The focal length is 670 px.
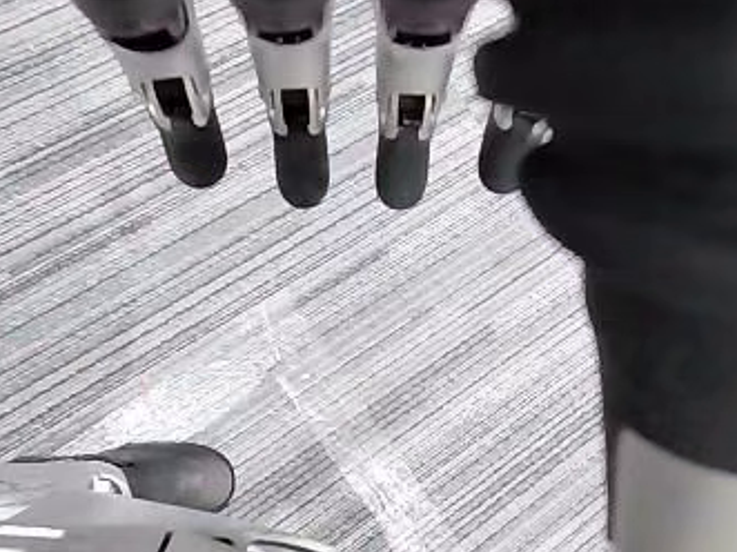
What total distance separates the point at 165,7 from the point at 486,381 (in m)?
0.594

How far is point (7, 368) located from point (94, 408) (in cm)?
7.9

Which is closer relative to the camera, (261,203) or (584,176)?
(584,176)

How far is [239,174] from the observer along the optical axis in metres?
0.668

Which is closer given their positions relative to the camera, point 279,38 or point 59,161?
point 279,38

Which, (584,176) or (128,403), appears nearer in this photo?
(584,176)

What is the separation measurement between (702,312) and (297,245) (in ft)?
2.014

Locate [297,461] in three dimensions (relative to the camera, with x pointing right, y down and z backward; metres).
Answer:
(-0.066, 0.172, -0.605)

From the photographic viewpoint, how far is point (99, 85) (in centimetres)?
66.7

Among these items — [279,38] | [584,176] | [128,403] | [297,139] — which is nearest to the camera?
[584,176]

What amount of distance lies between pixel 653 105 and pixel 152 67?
11.3cm

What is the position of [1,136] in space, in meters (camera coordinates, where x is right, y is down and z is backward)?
(-0.332, -0.123, -0.631)

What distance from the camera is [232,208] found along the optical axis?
65.6 centimetres

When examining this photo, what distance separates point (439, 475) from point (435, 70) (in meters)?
0.532

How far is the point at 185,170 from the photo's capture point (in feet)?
0.640

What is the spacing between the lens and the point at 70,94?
0.657m

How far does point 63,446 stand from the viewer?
57.0 cm

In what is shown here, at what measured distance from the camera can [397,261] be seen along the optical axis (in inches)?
26.73

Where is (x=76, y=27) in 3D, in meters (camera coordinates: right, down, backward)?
(-0.278, -0.233, -0.679)

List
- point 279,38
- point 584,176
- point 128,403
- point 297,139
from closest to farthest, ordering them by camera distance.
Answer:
point 584,176
point 279,38
point 297,139
point 128,403

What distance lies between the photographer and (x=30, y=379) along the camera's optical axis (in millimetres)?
578

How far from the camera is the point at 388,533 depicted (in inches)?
23.64

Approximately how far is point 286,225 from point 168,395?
195 mm
